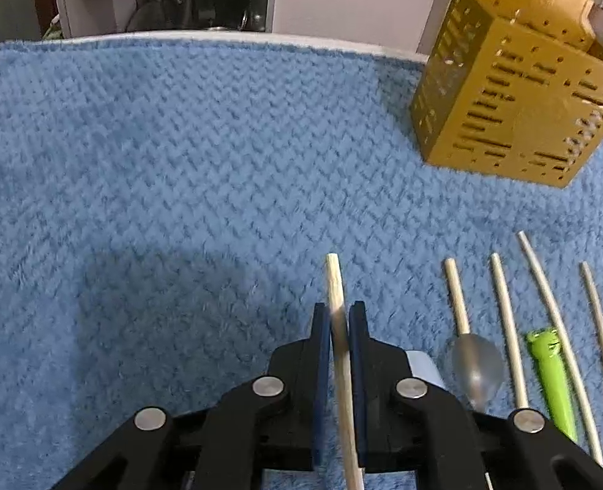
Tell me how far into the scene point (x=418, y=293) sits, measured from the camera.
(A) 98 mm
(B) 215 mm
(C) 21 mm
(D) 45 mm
(B)
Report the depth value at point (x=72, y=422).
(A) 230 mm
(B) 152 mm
(B)
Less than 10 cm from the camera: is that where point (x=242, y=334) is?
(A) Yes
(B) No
(B)
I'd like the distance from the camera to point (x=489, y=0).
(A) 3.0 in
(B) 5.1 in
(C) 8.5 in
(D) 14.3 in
(C)
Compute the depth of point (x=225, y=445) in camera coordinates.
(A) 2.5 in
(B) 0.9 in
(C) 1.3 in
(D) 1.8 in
(A)
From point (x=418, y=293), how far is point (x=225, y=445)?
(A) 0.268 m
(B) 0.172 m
(B)
